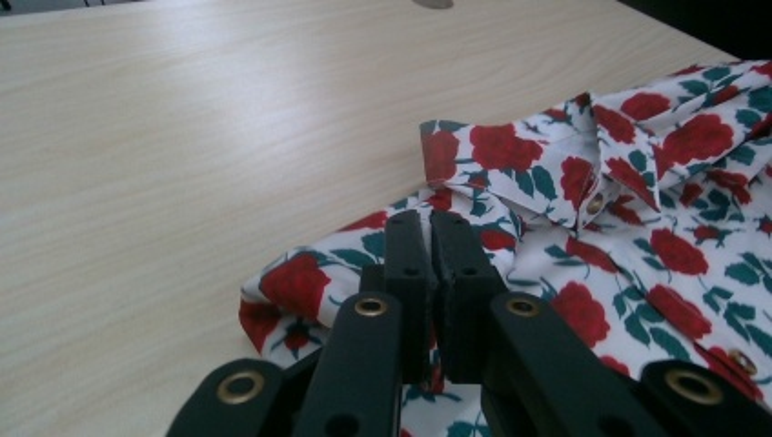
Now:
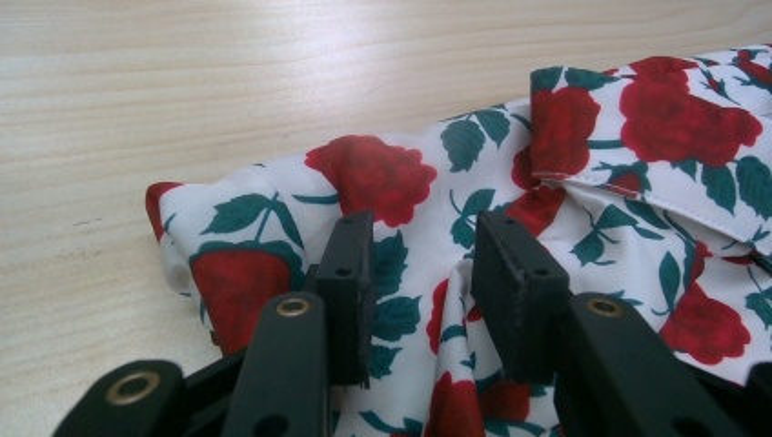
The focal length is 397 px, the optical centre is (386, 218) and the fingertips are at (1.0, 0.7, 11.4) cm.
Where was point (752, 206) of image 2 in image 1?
[543, 193]
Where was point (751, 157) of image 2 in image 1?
[539, 166]
